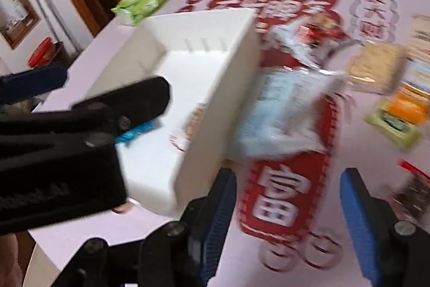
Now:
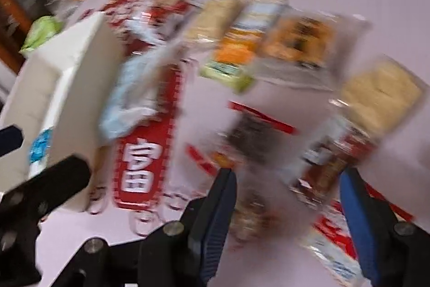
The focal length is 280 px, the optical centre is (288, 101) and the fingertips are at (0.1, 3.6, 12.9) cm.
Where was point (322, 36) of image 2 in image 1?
out of view
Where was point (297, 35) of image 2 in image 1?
out of view
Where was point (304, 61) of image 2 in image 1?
out of view
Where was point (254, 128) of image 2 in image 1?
[423, 192]
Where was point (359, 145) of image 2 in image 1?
out of view
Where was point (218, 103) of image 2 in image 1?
[383, 155]
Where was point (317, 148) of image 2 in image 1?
out of view
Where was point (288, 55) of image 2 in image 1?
out of view
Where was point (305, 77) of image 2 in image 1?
out of view
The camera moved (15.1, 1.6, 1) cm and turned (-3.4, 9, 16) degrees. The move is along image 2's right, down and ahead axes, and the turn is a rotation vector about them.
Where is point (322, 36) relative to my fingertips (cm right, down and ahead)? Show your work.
In image 1: out of view, so can't triangulate
Depth ≈ 29.3 cm
Right of the camera ≈ 3.7 cm
Down from the camera ≈ -6.9 cm
Offset = (right, down, depth) - fingertips = (3.7, -6.9, 29.3) - (0.1, 3.6, 12.9) = (3.6, -10.5, 16.4) cm
Between the fingers? no
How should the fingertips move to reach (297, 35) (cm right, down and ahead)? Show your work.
In image 1: out of view, so can't triangulate
Depth ≈ 29.9 cm
Right of the camera ≈ 1.0 cm
Down from the camera ≈ -7.2 cm
Offset = (right, down, depth) - fingertips = (1.0, -7.2, 29.9) - (0.1, 3.6, 12.9) = (0.9, -10.8, 17.0) cm
Between the fingers? no
